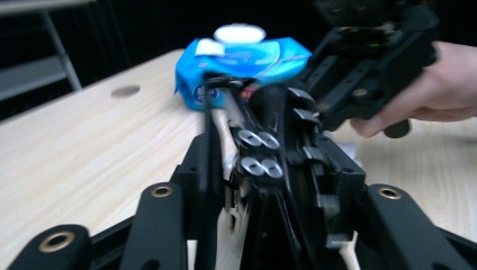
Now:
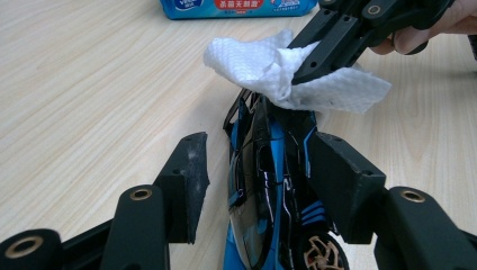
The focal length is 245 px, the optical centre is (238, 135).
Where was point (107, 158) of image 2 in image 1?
hidden
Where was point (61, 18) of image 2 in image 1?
[100, 114]
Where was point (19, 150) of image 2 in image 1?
hidden
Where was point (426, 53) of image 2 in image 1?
[439, 126]
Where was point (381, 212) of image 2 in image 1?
on the gripper
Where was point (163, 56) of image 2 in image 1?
[182, 143]
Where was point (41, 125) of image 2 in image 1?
[66, 213]
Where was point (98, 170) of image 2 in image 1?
hidden
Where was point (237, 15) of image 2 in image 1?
hidden
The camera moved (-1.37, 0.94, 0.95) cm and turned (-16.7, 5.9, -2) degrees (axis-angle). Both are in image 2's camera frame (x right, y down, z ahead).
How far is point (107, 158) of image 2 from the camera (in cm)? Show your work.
Same point in image 1: hidden, so can't triangulate
Estimated depth ≈ 18.1 cm
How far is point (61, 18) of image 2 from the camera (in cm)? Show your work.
Same point in image 1: (100, 114)
Lens distortion: small
Without the rotation = (100, 114) rotated by (16.7, -5.9, 2) degrees = (54, 27)
Parallax in y = 27 - 18 = 9 px, too small to triangulate
Estimated depth ≈ 30.0 cm
